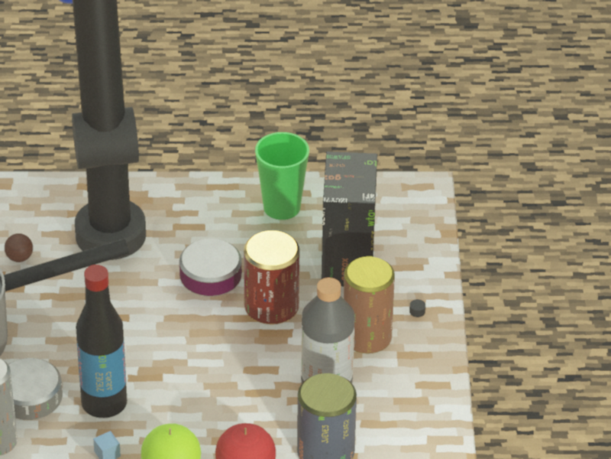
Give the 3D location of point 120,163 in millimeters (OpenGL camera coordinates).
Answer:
(-248, 88, -3419)

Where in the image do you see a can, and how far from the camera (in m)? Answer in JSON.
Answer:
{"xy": [210, 267], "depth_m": 3.456}

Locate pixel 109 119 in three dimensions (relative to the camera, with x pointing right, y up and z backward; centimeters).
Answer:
(-25.9, 14.5, -337.9)

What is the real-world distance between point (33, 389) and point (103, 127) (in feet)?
1.191

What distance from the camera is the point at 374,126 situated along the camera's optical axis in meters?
5.063

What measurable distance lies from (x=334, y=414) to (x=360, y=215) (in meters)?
0.337

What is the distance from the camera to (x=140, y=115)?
16.666 ft

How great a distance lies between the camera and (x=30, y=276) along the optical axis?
335.1 cm

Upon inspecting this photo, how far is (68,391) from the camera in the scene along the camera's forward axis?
333.4cm

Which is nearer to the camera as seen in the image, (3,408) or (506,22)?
(3,408)

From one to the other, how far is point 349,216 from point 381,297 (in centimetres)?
13.5

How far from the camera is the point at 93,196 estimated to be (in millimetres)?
3465

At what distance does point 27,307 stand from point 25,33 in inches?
74.88

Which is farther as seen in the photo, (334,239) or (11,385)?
(334,239)

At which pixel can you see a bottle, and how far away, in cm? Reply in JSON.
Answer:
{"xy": [328, 333], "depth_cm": 324.7}

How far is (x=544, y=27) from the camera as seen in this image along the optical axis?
5.299 metres

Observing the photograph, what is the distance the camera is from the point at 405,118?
5.083 metres

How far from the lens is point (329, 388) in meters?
3.191
